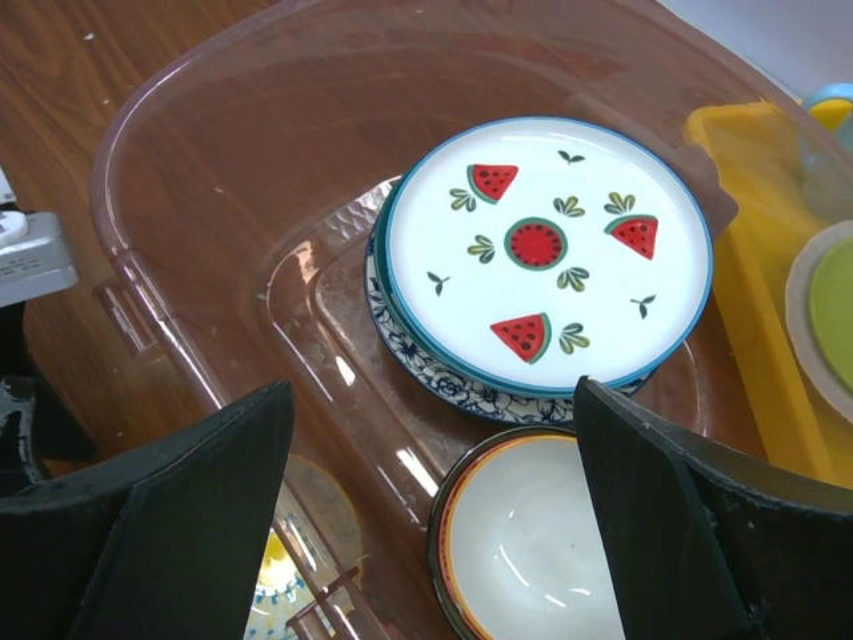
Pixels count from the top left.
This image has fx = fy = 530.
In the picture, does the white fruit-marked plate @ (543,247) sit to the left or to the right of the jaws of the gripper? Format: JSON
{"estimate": "right"}

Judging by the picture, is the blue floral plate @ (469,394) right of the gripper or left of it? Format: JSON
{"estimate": "right"}

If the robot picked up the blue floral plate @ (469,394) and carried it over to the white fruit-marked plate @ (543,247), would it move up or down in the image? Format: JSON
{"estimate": "up"}

